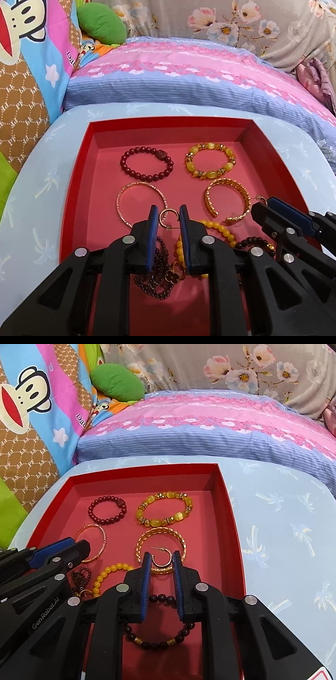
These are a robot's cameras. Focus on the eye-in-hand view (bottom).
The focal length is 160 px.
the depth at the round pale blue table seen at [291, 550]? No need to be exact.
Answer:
roughly 15 cm
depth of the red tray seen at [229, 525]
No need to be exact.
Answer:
roughly 15 cm
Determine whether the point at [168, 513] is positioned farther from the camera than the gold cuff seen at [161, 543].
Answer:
yes
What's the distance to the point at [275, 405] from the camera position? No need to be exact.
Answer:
roughly 61 cm
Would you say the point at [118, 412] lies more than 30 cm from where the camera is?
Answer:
yes
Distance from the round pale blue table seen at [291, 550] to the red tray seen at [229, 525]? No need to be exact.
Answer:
roughly 10 cm
